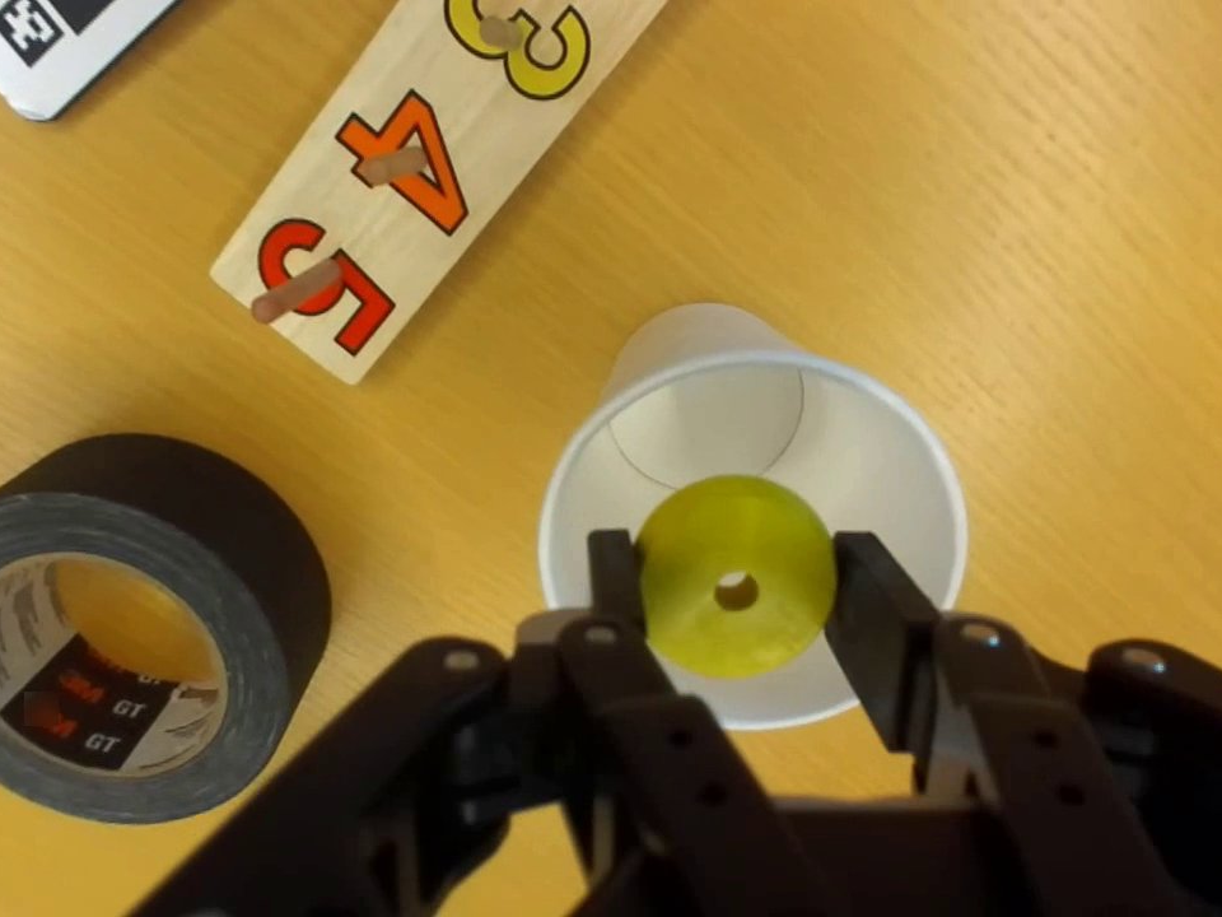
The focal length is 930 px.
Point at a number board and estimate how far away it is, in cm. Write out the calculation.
Location: (469, 99)
Opposite edges: (352, 70), (508, 197)
Size in the image = sqrt((508 - 352)^2 + (197 - 70)^2) = 201 px
Physical size: about 5.3 cm
Depth = focal length * physical size / size in the image = 930 * 5.3 / 201 = 24.5 cm
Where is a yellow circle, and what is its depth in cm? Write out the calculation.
Location: (735, 549)
Opposite edges: (729, 477), (746, 676)
Size in the image = sqrt((746 - 729)^2 + (676 - 477)^2) = 200 px
Physical size: about 3.6 cm
Depth = focal length * physical size / size in the image = 930 * 3.6 / 200 = 16.7 cm
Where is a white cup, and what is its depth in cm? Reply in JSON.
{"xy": [723, 403], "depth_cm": 29.0}
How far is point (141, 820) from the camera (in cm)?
31.1
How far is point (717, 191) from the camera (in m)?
0.273
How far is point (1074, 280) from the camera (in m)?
0.279
